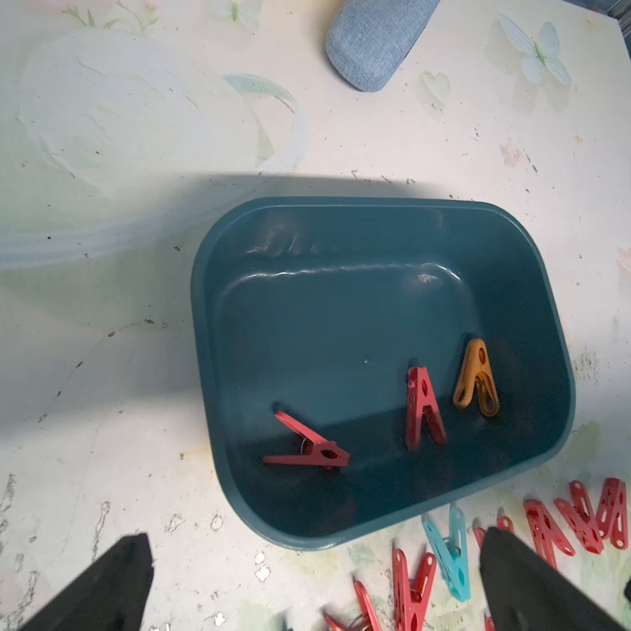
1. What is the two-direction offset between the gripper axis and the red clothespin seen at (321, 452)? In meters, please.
The sideways and vertical offset from the gripper's axis to the red clothespin seen at (321, 452) is 0.004 meters right and 0.076 meters down.
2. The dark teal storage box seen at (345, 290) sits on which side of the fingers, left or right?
It's right for the dark teal storage box seen at (345, 290).
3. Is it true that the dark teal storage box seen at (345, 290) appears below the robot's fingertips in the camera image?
No.
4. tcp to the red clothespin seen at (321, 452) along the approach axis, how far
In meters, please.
The red clothespin seen at (321, 452): 0.108 meters.
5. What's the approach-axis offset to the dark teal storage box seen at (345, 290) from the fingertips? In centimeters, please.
The dark teal storage box seen at (345, 290) is 18.6 centimeters ahead.
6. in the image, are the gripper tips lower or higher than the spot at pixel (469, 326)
In the image, the gripper tips appear lower than the spot at pixel (469, 326).
